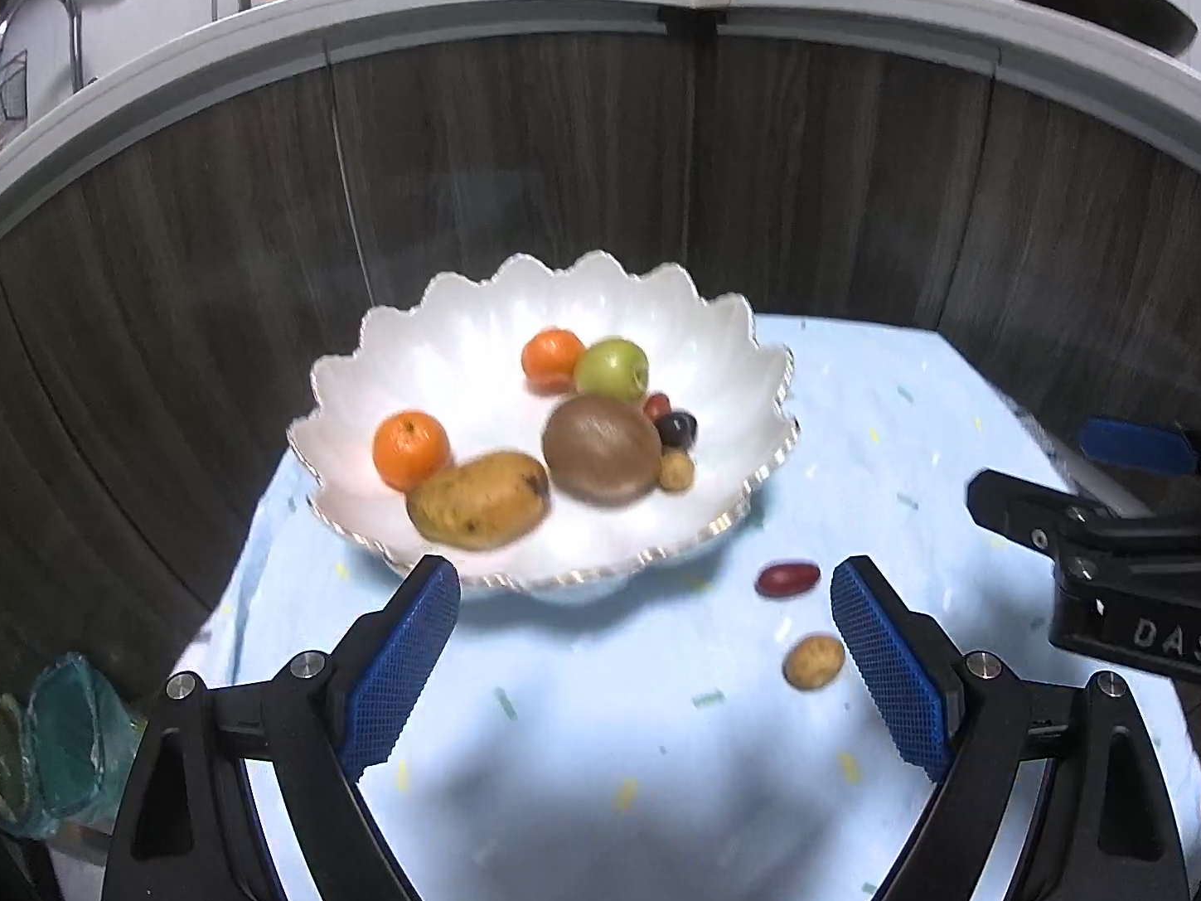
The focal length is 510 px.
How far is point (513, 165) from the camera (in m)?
0.488
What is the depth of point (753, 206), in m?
0.589
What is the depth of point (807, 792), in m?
0.163
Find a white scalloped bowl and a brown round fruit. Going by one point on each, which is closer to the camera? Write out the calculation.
White scalloped bowl: pixel (445, 356), depth ~ 34.6 cm
Brown round fruit: pixel (602, 450), depth ~ 25.4 cm
Depths: 25.4 < 34.6
Answer: brown round fruit
